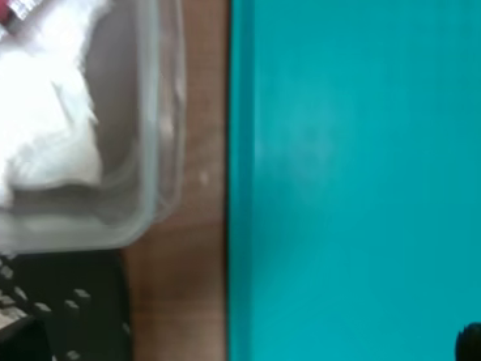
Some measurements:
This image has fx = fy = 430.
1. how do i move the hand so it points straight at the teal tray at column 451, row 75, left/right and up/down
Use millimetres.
135 mm to the right and 15 mm up in the tool frame.
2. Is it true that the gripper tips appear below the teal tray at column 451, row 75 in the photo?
Yes.
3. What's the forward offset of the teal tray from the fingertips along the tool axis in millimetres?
226 mm ahead.
